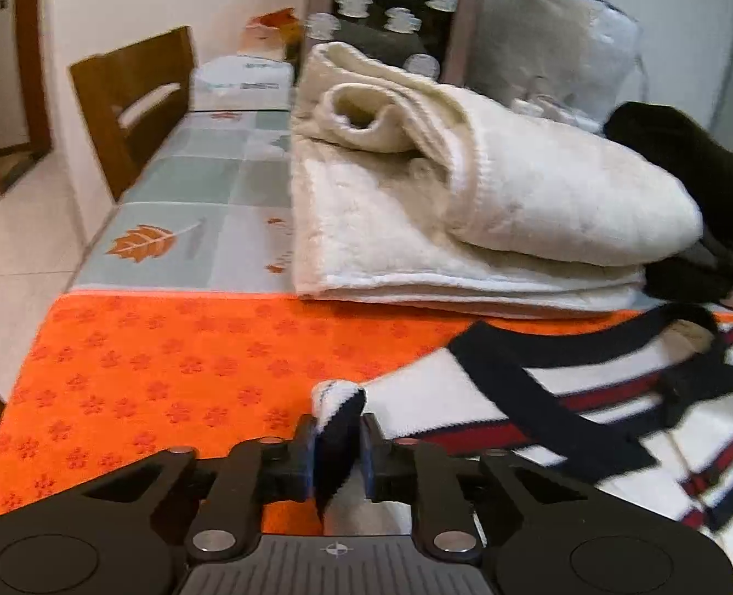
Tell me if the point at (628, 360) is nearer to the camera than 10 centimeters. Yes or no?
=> No
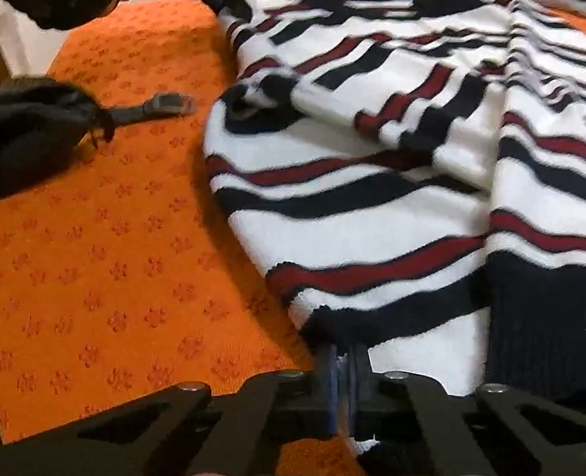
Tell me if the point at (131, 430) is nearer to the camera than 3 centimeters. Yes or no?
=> No
